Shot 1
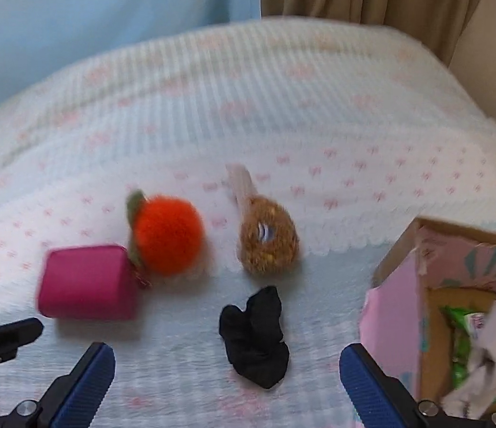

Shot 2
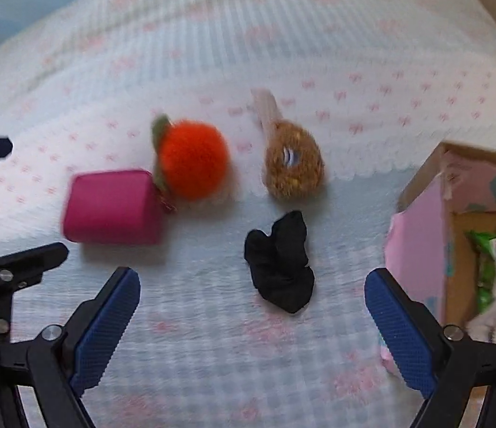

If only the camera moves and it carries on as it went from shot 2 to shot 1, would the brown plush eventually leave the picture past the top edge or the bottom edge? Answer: the bottom edge
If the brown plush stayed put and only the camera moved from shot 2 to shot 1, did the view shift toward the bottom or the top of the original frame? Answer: the top
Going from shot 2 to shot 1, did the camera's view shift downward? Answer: no
